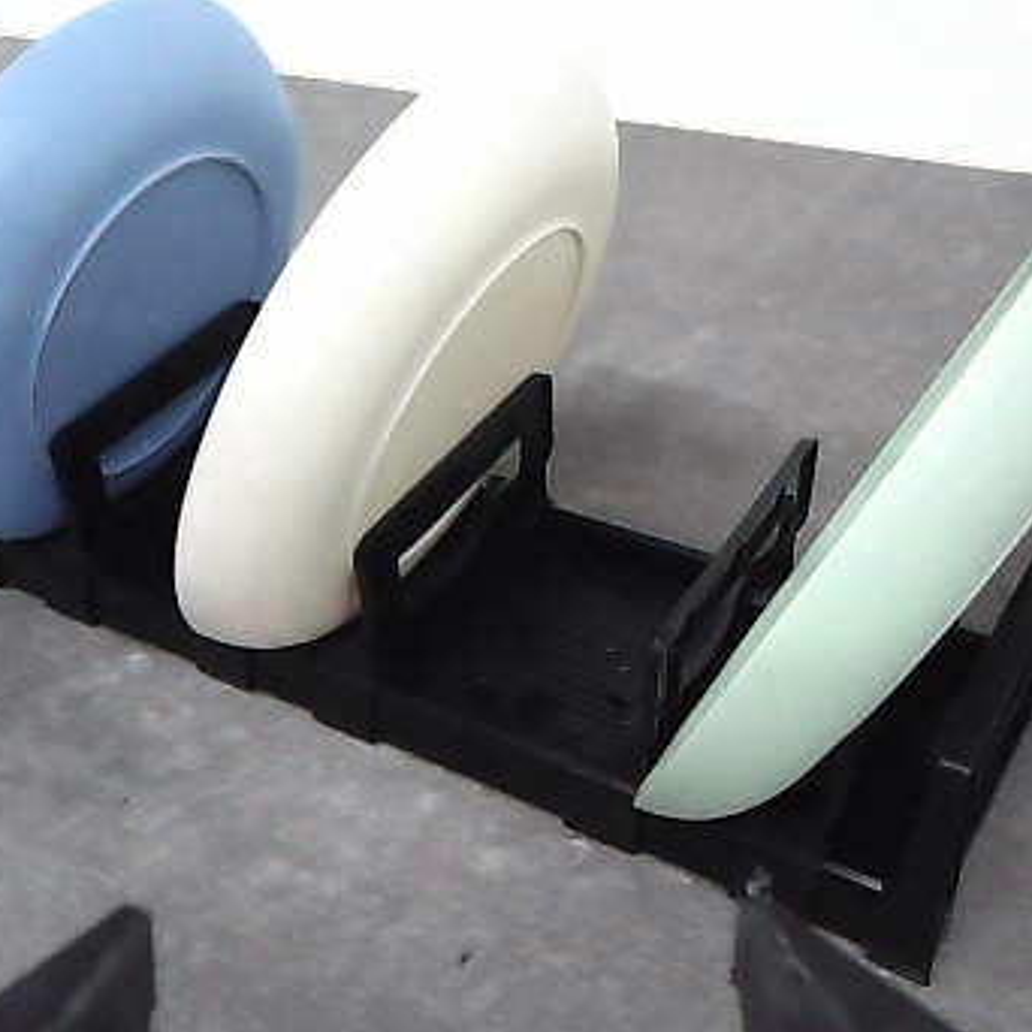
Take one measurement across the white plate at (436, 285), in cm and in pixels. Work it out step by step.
Actual size ≈ 18.0 cm
Edges: (189, 619), (593, 81)
Apparent size = sqrt((593 - 189)^2 + (619 - 81)^2) = 673 px
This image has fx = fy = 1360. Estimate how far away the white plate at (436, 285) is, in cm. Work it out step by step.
Depth = focal length * actual size / apparent size = 1360 * 18.0 / 673 = 36.4 cm
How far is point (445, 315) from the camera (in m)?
0.34
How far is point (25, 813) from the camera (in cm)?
42.2
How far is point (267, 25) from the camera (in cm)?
87.4
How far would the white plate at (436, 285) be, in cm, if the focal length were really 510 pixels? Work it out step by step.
Depth = focal length * actual size / apparent size = 510 * 18.0 / 673 = 13.6 cm
